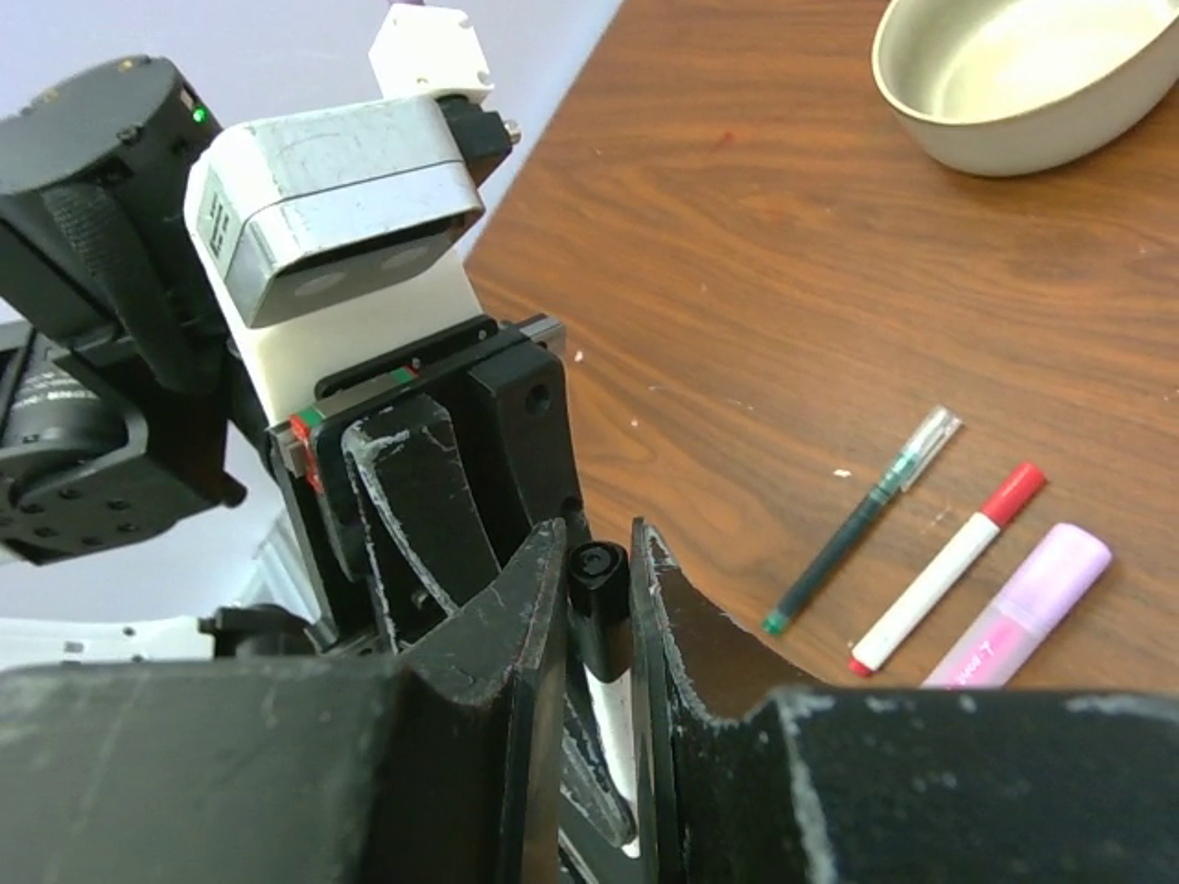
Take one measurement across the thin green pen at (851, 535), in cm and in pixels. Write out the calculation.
Actual size ≈ 14.1 cm
Endpoints: (772, 634), (950, 413)
Size in the image = √((950 − 772)² + (634 − 413)²) = 284 px
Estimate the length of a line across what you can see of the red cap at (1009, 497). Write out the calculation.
Actual size ≈ 3.0 cm
Endpoints: (989, 519), (1037, 468)
Size in the image = √((1037 − 989)² + (519 − 468)²) = 70 px
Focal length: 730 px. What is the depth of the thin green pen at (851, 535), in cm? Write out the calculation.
Distance = focal length × actual size ÷ size in the image = 730 × 14.1 ÷ 284 = 36.2 cm
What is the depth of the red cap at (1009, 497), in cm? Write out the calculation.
Distance = focal length × actual size ÷ size in the image = 730 × 3.0 ÷ 70 = 31.3 cm
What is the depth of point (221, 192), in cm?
12.5
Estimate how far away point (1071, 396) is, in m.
0.326
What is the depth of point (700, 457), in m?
0.444
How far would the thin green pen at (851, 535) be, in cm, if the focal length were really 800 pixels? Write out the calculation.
Distance = focal length × actual size ÷ size in the image = 800 × 14.1 ÷ 284 = 39.7 cm
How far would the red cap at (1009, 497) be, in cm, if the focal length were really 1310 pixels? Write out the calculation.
Distance = focal length × actual size ÷ size in the image = 1310 × 3.0 ÷ 70 = 56.1 cm
